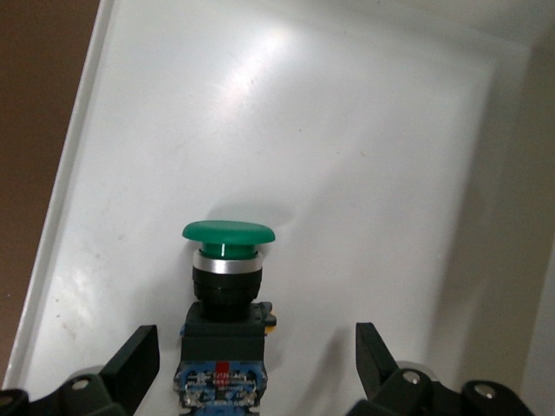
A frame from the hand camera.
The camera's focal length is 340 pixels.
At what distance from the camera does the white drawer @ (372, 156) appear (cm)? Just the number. 17.0
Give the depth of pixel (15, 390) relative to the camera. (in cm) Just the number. 10.1
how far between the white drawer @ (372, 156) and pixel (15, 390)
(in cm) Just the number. 16.6
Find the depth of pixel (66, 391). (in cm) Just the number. 10.0
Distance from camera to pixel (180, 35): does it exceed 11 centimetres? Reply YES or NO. YES
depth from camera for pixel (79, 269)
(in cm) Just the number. 15.3
